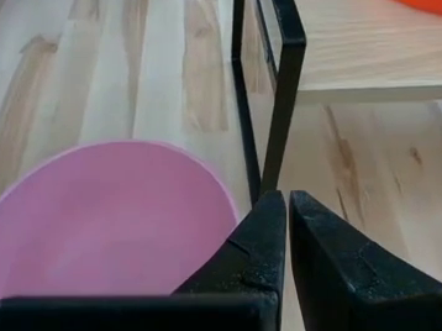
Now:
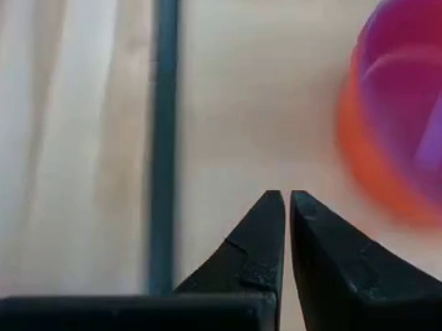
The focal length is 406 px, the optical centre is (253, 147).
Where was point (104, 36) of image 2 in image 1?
[178, 29]
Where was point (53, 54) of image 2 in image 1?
[141, 41]
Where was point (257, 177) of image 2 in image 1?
out of view
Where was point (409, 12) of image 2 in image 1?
out of view
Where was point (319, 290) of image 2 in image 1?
on the gripper
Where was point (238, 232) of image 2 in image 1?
on the gripper
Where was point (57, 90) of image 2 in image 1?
[146, 61]
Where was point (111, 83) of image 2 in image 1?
[187, 55]
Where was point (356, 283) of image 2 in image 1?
on the gripper
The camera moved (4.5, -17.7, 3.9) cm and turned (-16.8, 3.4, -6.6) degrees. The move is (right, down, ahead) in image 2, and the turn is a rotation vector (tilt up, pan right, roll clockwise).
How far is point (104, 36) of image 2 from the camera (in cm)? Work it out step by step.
In image 1: (178, 29)
Lens distortion: small
With the camera's turn undone = (178, 29) rotated by (16.8, -3.4, 6.6) degrees = (163, -131)
Disparity in y = -131 - 36 = -167 px
Pixels from centre = -131 - 147 = -278 px
Depth = (focal length × move down - pixels from centre × move ahead) / disparity = (406 × (-17.7) - (-278) × 3.9) / (-167) = (-7186.2 - (-1084.2)) / (-167) = -6102 / (-167) = 36.5 cm
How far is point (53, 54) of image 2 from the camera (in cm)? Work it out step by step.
In image 1: (141, 41)
Lens distortion: small
With the camera's turn undone = (141, 41) rotated by (16.8, -3.4, 6.6) degrees = (119, -121)
Disparity in y = -121 - 54 = -175 px
Pixels from centre = -121 - 147 = -268 px
Depth = (focal length × move down - pixels from centre × move ahead) / disparity = (406 × (-17.7) - (-268) × 3.9) / (-175) = (-7186.2 - (-1045.2)) / (-175) = -6141 / (-175) = 35.1 cm
